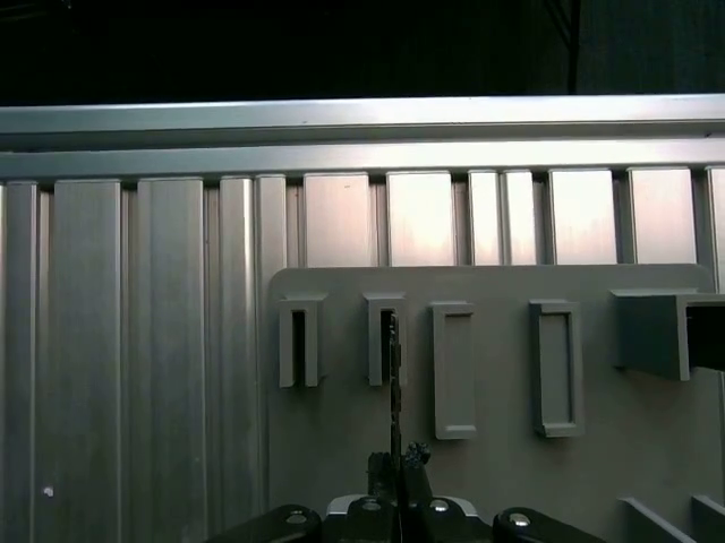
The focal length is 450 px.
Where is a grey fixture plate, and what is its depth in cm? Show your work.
Location: (646, 444)
Edges: (268, 406), (718, 401)
Size in the image = sqrt((718 - 268)**2 + (406 - 401)**2) = 450 px
True size ~ 21.0 cm
Distance = focal length * true size / size in the image = 450 * 21.0 / 450 = 21.0 cm
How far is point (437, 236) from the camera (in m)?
0.21
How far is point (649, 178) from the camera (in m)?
0.22
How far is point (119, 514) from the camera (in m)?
0.20
